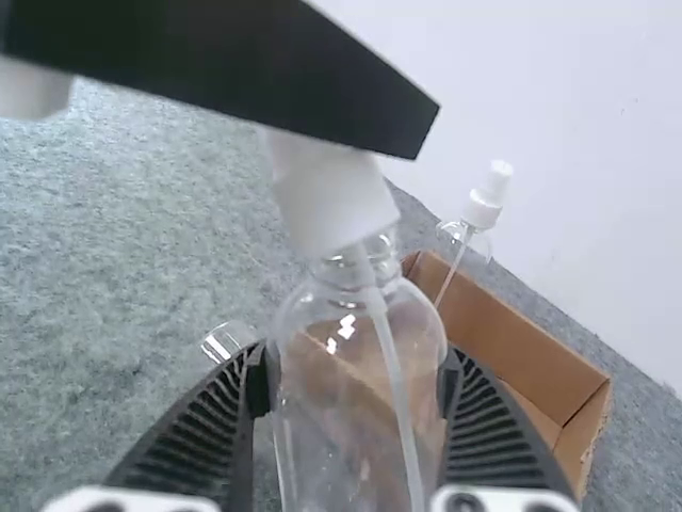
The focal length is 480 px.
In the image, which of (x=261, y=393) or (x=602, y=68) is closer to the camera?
(x=261, y=393)

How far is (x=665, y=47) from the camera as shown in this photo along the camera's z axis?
0.386 metres

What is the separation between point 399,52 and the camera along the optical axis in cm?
54.4

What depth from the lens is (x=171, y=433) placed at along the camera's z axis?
0.089 meters

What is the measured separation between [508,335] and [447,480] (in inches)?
10.87

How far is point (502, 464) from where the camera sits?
84 mm

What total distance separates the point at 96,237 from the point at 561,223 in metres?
0.397

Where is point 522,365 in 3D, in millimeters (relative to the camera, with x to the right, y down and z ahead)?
(121, 77, 341)

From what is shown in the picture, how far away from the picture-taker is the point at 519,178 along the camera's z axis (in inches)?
18.90

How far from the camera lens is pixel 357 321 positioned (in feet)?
0.350

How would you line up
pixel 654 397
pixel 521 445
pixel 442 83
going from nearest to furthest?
pixel 521 445
pixel 654 397
pixel 442 83

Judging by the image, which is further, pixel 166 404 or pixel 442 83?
pixel 442 83

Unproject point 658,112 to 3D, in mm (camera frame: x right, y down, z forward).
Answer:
(253, -119, 397)

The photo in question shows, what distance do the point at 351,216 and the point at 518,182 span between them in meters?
0.428

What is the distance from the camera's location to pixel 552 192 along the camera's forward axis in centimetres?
46.2

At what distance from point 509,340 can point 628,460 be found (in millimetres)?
114

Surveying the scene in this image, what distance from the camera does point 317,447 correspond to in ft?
0.388
